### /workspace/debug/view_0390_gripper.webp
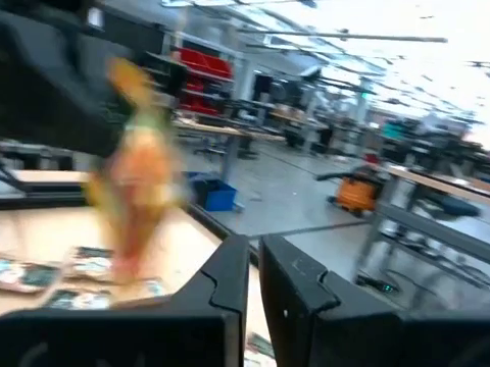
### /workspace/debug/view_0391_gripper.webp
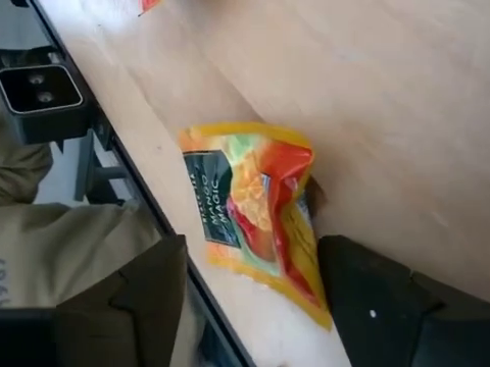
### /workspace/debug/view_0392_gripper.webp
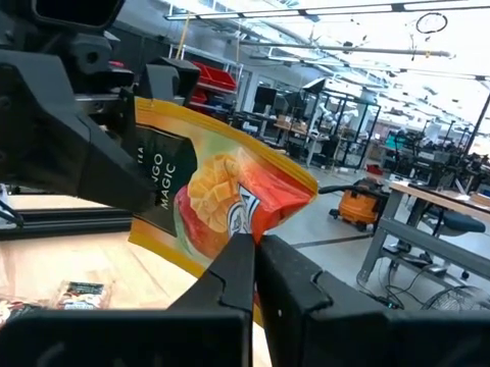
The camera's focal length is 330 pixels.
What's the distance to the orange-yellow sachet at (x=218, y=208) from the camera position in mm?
125
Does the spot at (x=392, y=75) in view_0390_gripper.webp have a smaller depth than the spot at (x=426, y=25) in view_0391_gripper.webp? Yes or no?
no
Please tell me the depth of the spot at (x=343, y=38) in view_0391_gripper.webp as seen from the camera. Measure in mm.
77
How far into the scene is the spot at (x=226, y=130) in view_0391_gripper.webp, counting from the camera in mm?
100
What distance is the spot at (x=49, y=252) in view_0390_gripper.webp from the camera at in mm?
408
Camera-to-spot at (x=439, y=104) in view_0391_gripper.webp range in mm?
67
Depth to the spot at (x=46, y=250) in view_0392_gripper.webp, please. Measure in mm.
483
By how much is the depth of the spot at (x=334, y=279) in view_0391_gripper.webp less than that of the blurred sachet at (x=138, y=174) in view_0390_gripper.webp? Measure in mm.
36
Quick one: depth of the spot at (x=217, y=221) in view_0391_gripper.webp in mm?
111
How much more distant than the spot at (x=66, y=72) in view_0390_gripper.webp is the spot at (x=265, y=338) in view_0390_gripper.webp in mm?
221
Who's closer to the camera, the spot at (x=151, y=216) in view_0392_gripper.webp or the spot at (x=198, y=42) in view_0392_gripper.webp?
spot at (x=151, y=216) in view_0392_gripper.webp
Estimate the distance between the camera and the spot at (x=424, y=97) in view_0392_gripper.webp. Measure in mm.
5217
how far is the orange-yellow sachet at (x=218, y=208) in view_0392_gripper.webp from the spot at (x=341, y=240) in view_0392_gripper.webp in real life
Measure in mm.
3461
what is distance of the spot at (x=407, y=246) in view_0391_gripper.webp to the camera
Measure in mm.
77
